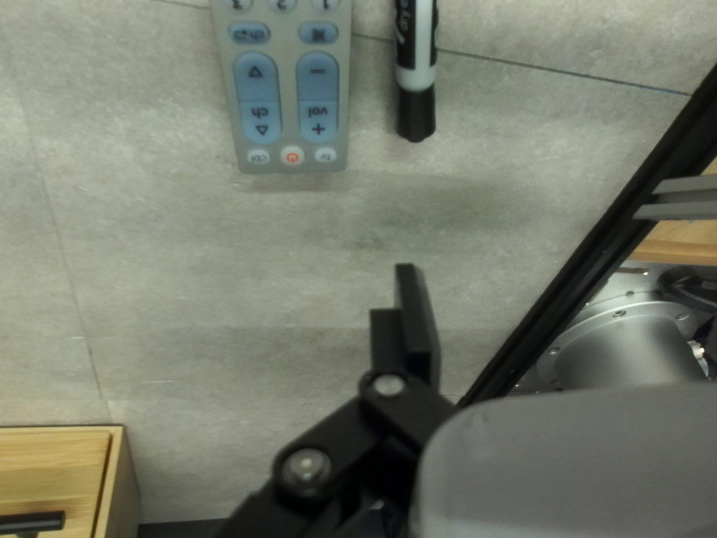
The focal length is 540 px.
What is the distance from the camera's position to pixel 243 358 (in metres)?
0.39

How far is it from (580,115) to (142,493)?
54.8cm

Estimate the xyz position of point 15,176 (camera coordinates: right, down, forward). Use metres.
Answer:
(-0.155, -0.042, 0.249)

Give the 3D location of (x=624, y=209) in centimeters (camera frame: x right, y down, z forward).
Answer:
(14.7, -3.3, 29.2)

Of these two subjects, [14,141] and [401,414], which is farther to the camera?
[14,141]

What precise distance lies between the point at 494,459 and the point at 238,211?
0.748 feet

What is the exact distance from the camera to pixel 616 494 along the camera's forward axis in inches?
2.58

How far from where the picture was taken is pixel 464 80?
232 mm

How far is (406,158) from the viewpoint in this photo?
263 mm

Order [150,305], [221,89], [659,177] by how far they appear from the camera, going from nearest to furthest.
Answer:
[221,89], [659,177], [150,305]

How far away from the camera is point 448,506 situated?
68mm

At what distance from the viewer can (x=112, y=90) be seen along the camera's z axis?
22.1 centimetres

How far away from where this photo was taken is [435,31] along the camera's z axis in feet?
0.66

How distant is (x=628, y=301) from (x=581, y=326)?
0.04m

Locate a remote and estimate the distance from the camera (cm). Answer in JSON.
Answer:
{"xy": [288, 90], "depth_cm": 20.4}

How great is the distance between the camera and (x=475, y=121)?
24.9 centimetres

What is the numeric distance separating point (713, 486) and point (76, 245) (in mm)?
295

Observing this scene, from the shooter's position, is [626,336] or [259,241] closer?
[259,241]
